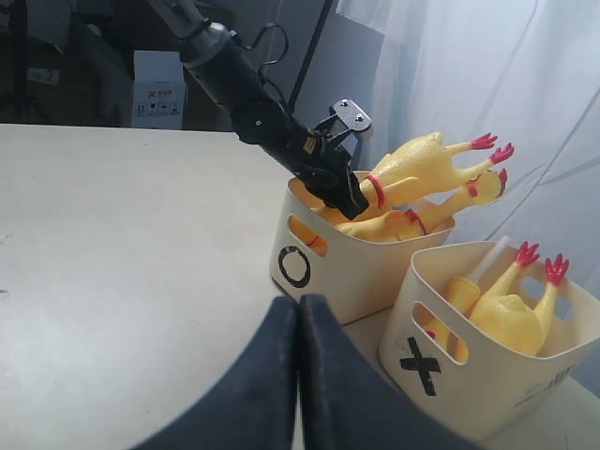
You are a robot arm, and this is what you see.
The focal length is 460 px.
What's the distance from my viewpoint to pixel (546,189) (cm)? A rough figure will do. 82 centimetres
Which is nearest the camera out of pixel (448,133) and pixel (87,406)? Pixel (87,406)
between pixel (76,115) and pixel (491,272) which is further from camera Pixel (76,115)
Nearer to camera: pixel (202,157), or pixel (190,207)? Pixel (190,207)
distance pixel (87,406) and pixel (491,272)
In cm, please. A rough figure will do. 52 centimetres
